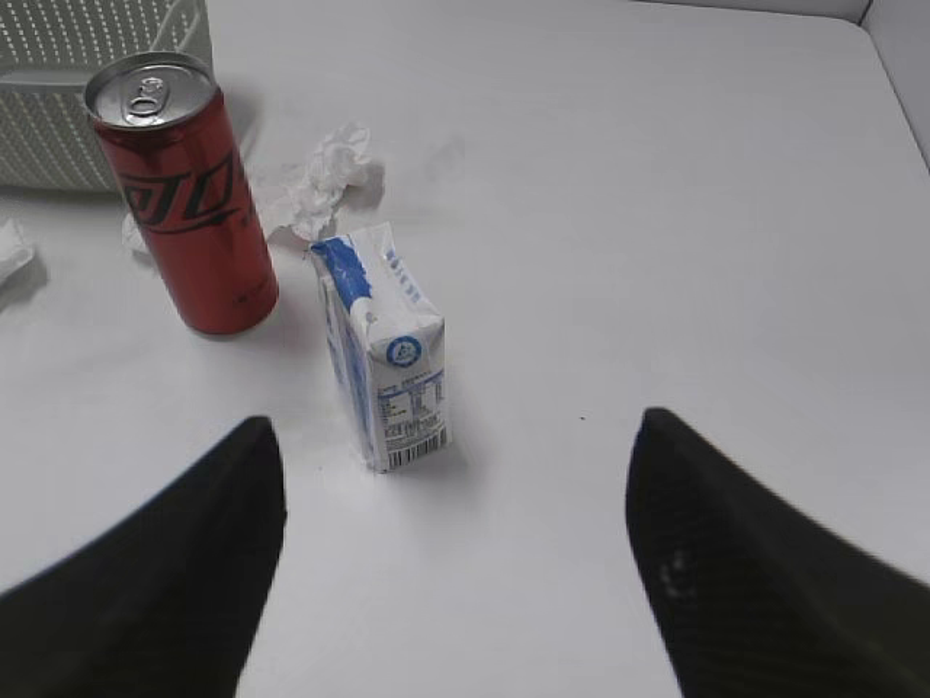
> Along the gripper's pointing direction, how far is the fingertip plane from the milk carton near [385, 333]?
14.9 centimeters
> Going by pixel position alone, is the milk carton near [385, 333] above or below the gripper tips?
above
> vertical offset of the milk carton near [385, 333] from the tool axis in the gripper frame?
down by 4.4 centimeters
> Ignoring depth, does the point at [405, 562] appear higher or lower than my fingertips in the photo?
lower
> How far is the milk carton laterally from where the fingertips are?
left by 2.6 centimeters
